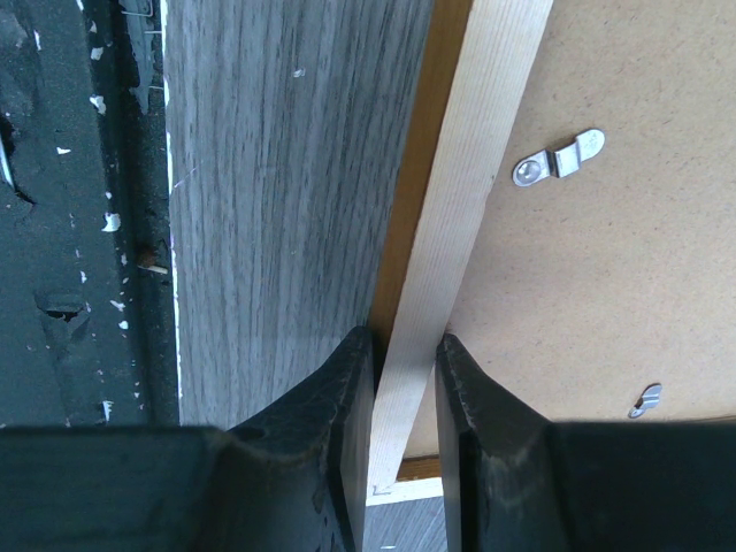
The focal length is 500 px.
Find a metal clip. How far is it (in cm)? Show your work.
Position in the image: (558, 163)
Edges: (514, 181), (604, 140)
Size in the image = √((604 - 514)² + (181 - 140)²) = 99 px
Physical size ≈ 2.3 cm
Depth = focal length × physical size / size in the image = 500 × 2.3 / 99 = 11.6 cm
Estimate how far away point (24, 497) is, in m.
0.031
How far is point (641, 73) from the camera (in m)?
0.110
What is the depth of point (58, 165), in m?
0.100
